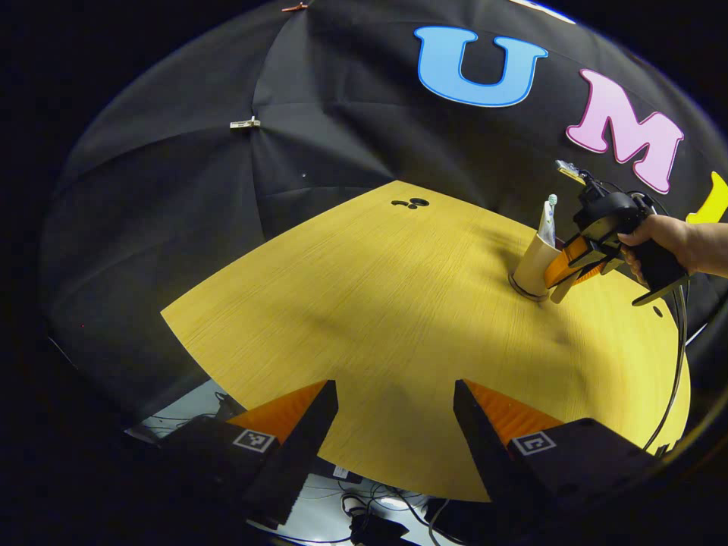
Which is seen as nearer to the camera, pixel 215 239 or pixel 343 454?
pixel 343 454

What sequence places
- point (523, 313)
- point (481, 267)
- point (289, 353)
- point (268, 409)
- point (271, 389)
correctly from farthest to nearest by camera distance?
1. point (481, 267)
2. point (523, 313)
3. point (289, 353)
4. point (271, 389)
5. point (268, 409)

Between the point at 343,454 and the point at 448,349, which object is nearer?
the point at 343,454

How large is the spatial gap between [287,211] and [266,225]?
87mm

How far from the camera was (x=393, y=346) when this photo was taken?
26.5cm

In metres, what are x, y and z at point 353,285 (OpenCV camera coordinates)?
(-0.015, 0.020, 0.344)

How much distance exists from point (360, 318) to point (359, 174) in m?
0.56

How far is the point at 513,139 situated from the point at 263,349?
2.273 feet

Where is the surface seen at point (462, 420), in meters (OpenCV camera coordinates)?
(0.054, 0.099, 0.109)

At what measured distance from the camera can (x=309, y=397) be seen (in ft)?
0.40

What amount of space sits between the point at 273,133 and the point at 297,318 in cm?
62.4

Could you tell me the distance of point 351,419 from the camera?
19.1 centimetres

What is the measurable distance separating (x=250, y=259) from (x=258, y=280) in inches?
2.36

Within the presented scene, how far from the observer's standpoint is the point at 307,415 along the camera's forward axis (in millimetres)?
100

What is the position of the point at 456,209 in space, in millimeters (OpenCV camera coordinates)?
(243, -197, 600)

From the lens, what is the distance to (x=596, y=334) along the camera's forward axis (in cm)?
26.8

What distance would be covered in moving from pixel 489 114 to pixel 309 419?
0.69 metres

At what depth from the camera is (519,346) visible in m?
0.27

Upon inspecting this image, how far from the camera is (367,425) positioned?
0.19 metres

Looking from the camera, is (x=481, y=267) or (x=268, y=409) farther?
(x=481, y=267)

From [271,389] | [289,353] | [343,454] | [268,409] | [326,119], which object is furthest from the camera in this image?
[326,119]

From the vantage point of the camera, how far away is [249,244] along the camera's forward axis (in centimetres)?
74.9

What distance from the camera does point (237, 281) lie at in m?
0.33
